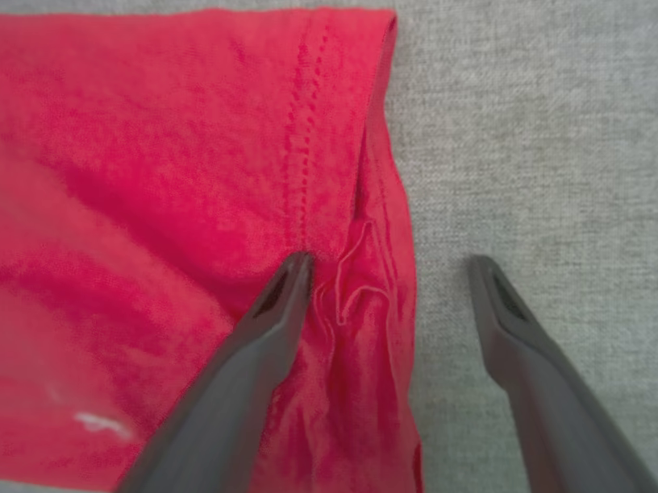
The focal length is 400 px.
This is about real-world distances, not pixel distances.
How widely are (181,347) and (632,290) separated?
0.121 metres

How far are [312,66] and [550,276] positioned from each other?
76 millimetres

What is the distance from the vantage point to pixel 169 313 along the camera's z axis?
0.386ft

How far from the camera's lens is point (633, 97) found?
80 millimetres

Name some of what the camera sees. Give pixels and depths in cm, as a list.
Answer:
- garment (102, 182): 11.6 cm

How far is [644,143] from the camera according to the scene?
0.266 feet

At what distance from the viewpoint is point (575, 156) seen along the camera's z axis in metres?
0.085

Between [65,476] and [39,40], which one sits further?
[65,476]

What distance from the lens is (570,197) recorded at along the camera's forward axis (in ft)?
0.284

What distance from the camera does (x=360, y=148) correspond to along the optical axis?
0.310 ft

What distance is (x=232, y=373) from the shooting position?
0.075m

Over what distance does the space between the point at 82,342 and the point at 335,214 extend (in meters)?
0.091

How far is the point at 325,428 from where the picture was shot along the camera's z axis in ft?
0.364

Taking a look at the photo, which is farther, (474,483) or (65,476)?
(65,476)

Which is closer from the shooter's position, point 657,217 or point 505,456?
point 657,217

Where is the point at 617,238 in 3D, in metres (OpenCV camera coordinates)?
(0.068, -0.002, 0.086)

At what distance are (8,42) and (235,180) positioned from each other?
0.253 ft

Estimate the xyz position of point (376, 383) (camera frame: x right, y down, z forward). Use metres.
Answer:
(0.012, 0.036, 0.104)
